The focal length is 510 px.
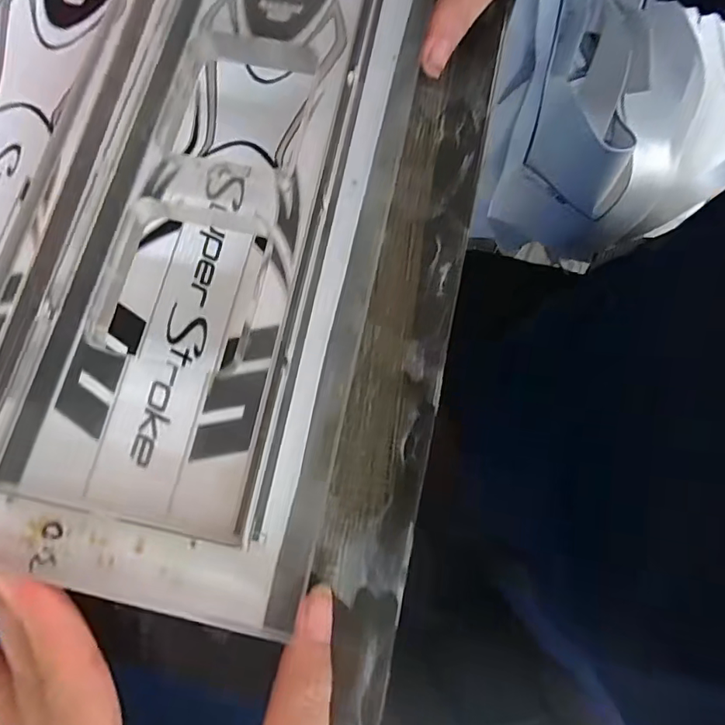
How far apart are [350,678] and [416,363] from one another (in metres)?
0.120

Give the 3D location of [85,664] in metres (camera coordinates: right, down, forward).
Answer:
(-0.091, 0.098, 0.170)

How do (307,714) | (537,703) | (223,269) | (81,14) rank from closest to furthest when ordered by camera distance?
(307,714), (223,269), (81,14), (537,703)

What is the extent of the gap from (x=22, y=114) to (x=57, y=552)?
20.9 centimetres

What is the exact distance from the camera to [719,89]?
0.473m

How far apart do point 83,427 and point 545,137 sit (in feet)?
1.455

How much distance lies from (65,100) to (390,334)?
0.199 m

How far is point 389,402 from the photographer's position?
215mm

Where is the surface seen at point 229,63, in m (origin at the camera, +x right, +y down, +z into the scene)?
(-0.066, -0.148, 0.243)

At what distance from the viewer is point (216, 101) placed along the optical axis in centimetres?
24.5

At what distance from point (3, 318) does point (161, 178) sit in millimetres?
90

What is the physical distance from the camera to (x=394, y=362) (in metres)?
0.219

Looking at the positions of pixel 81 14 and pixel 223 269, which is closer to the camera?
pixel 223 269

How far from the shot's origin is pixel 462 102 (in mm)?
247

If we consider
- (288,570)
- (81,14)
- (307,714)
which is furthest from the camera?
(81,14)

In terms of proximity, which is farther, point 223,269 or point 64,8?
point 64,8

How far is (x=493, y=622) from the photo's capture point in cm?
48.4

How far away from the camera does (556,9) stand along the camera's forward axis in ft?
1.369

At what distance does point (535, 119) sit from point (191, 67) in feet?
1.068

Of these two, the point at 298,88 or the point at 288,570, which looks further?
the point at 298,88

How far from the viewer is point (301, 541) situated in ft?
0.654

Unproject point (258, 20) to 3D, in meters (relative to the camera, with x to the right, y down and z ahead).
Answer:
(-0.052, -0.170, 0.245)

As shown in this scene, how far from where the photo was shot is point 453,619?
483 mm
